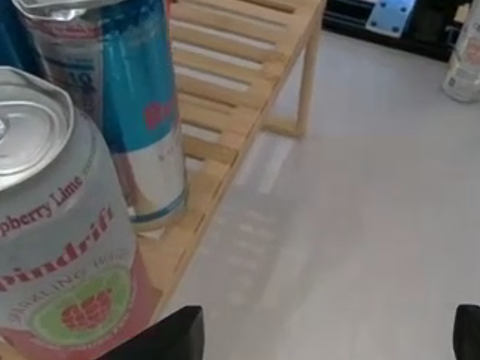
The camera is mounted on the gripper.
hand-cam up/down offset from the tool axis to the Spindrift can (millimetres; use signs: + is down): -17
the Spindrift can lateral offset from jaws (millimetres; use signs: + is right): -84
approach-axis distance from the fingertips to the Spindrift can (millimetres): 24
